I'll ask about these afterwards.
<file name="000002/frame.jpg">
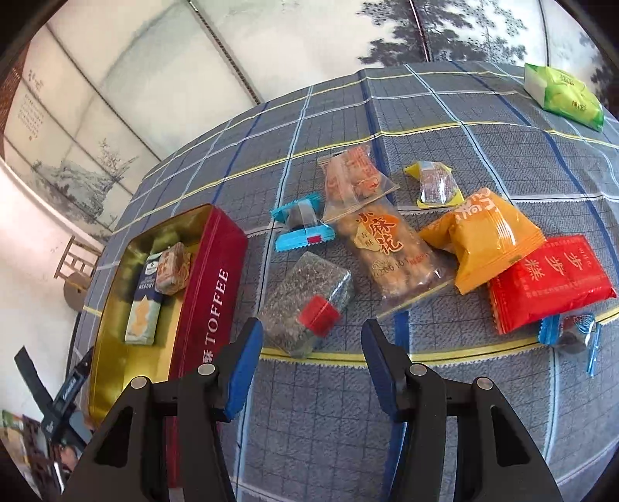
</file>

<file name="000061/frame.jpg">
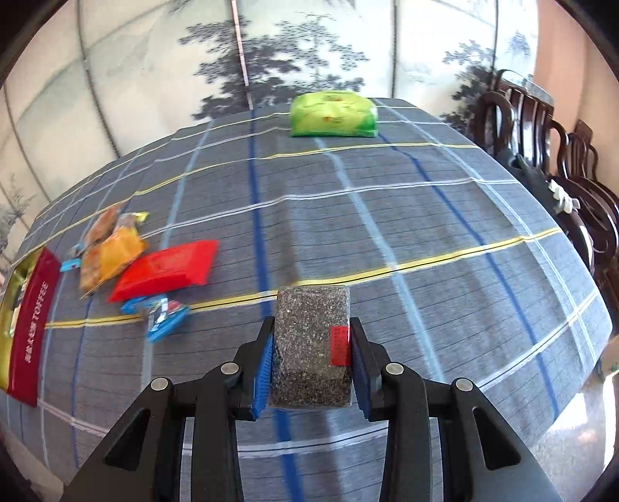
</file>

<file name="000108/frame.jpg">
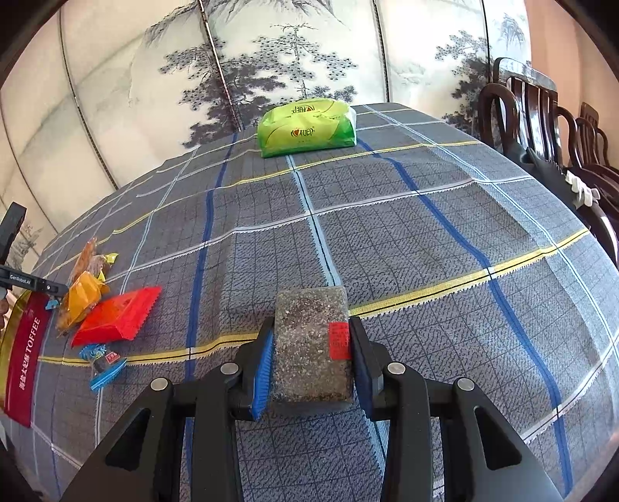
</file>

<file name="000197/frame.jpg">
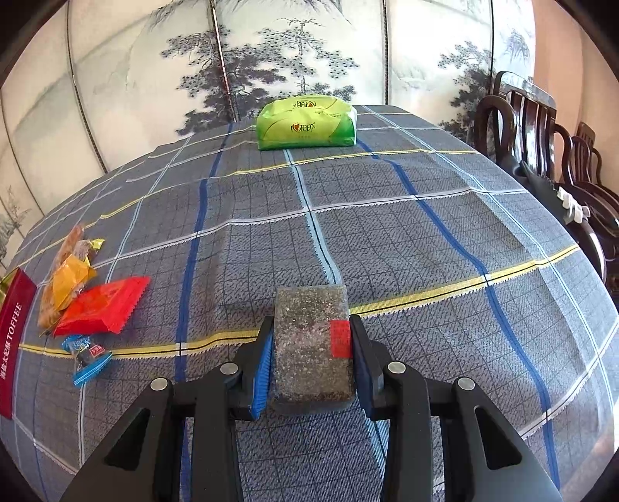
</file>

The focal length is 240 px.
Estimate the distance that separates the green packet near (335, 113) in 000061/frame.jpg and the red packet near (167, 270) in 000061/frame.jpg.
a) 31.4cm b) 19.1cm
a
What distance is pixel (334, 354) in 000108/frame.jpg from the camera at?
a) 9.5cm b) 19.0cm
a
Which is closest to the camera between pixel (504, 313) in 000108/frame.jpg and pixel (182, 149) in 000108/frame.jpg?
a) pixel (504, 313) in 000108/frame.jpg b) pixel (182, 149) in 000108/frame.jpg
a
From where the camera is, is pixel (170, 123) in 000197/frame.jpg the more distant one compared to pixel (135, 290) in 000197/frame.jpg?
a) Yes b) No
a
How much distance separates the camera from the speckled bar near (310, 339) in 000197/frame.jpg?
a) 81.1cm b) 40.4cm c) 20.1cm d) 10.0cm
d
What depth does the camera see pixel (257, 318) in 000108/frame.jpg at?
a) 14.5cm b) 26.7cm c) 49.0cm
a
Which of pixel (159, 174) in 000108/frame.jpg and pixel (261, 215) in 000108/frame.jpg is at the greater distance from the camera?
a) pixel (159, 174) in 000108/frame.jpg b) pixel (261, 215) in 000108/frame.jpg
a
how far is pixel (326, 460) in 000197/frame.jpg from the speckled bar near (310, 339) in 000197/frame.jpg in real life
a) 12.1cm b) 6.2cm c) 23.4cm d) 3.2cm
b
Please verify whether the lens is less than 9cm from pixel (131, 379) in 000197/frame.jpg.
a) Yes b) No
b
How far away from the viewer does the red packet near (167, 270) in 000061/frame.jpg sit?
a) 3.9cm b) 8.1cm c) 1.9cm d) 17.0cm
d
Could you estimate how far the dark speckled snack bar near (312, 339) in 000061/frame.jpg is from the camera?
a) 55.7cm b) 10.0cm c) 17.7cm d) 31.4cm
b
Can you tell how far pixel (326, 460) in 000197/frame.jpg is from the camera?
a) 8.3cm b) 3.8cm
a
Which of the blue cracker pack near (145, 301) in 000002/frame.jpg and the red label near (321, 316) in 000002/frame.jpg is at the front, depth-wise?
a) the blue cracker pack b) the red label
b
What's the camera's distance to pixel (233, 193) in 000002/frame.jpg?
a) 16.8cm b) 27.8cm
b
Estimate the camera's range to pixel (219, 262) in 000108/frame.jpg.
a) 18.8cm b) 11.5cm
a
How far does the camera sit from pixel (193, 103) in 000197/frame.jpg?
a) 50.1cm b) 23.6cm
a
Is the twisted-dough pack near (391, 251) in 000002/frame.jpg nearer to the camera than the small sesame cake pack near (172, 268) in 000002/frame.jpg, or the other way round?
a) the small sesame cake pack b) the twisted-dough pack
b
